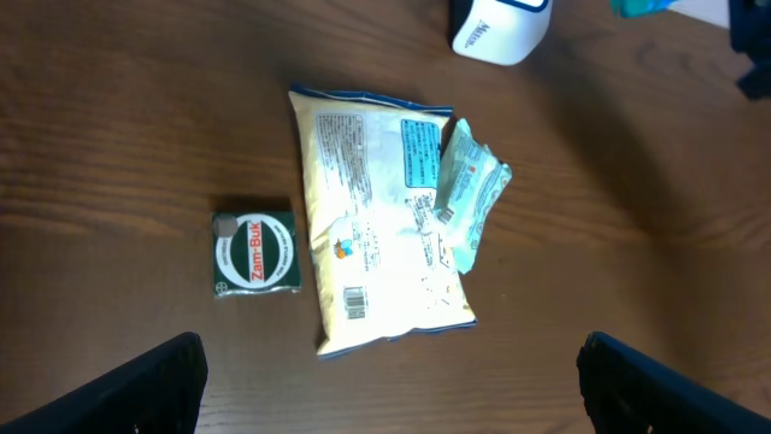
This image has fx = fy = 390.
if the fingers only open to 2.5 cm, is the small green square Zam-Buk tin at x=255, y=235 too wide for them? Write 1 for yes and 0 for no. 1
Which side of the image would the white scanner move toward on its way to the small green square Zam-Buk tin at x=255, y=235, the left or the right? left
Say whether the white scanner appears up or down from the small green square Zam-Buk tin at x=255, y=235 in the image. up
